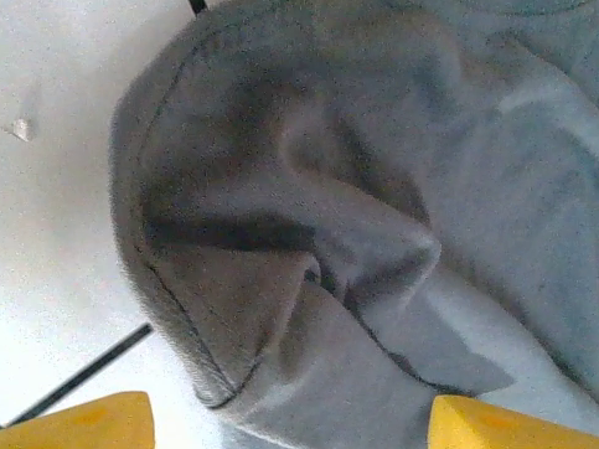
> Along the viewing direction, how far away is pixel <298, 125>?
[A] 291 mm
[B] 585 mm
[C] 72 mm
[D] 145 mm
D
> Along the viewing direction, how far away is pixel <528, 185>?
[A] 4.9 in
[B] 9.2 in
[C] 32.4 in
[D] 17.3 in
B
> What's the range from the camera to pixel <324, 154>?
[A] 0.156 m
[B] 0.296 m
A
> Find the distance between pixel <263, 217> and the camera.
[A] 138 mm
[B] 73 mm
A
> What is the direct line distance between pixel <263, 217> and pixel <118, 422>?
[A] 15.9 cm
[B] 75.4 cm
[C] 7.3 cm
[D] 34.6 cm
C
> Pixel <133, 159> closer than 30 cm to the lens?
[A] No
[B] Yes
B
